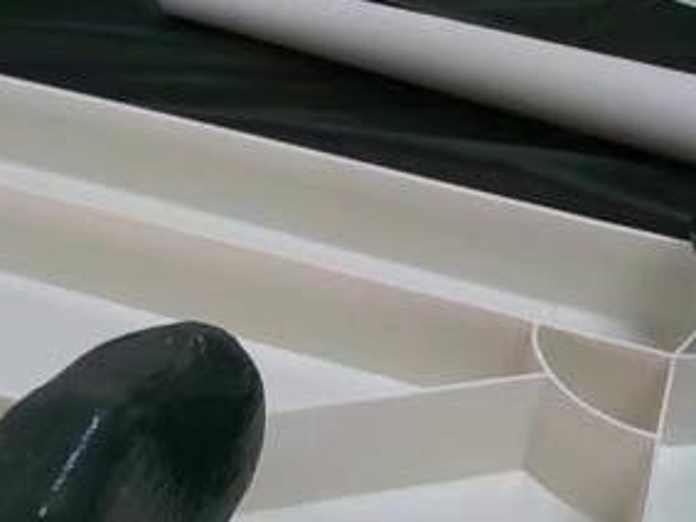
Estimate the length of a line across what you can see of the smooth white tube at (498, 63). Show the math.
Physical size: about 2.9 cm
Opposite edges: (488, 103), (506, 33)
Size in pixels = sqrt((506 - 488)^2 + (103 - 33)^2) = 72 px
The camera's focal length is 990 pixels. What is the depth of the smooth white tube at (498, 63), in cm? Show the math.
Depth = focal length * physical size / size in pixels = 990 * 2.9 / 72 = 39.9 cm
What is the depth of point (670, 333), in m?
0.291
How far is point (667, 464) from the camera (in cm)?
24.5
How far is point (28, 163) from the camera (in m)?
0.313
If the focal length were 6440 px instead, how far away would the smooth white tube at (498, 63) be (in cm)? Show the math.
Depth = focal length * physical size / size in pixels = 6440 * 2.9 / 72 = 259.4 cm
